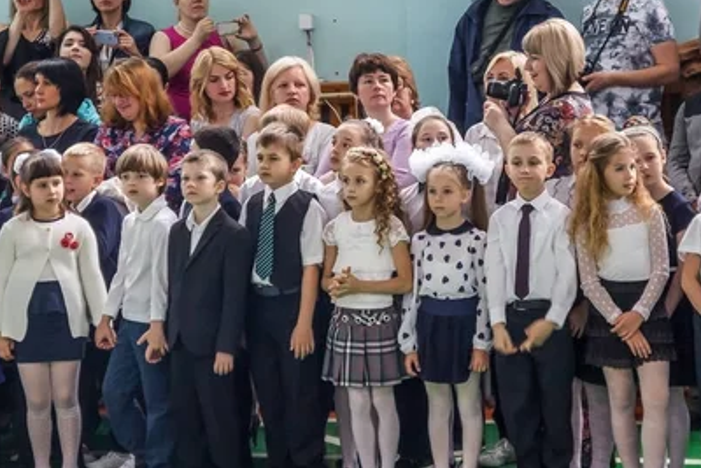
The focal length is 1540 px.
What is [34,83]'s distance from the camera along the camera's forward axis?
24.5 ft

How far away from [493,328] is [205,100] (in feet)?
6.82

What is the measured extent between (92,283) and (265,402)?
921mm

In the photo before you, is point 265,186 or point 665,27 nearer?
point 265,186

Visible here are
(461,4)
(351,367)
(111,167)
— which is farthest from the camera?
(461,4)

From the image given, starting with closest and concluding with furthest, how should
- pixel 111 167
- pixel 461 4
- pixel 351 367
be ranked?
pixel 351 367 → pixel 111 167 → pixel 461 4

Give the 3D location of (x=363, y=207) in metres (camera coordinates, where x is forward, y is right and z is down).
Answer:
(5.99, 0.05, -0.10)

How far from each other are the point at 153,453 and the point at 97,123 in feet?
6.25

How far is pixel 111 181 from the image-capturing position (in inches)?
268

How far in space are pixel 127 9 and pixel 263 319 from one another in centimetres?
381

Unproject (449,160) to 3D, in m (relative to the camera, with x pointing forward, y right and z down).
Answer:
(5.89, 0.38, -0.28)

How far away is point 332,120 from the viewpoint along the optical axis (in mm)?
9152

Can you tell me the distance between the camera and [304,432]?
20.1 ft

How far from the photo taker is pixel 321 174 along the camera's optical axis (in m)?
6.74

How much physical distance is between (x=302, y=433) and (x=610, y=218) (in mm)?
1490

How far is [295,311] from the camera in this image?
609 cm

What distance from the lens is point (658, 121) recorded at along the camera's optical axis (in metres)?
7.61

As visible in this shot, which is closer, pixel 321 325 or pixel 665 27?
pixel 321 325

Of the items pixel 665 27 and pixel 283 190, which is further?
pixel 665 27

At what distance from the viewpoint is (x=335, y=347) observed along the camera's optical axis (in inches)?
236

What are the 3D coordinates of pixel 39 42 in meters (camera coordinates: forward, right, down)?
(9.12, -1.84, -1.13)

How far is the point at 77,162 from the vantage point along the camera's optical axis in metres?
6.68

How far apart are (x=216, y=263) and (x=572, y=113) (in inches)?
62.2
